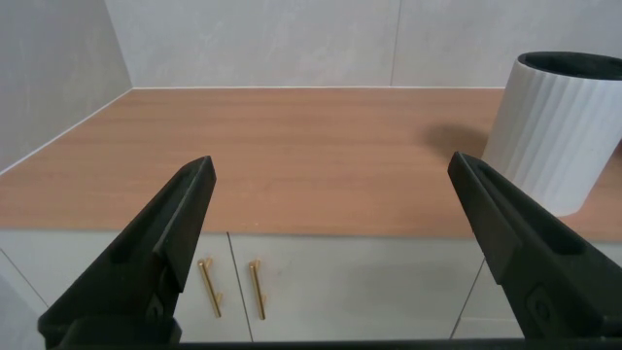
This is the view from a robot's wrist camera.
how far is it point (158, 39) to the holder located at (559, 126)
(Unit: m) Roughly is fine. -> 0.96 m.
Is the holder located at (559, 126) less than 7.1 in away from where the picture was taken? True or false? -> False.
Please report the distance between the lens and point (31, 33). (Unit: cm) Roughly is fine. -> 63 cm.
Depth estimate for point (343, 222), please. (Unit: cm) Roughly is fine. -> 45 cm.
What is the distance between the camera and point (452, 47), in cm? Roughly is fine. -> 87 cm.
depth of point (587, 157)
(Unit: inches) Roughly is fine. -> 15 in.
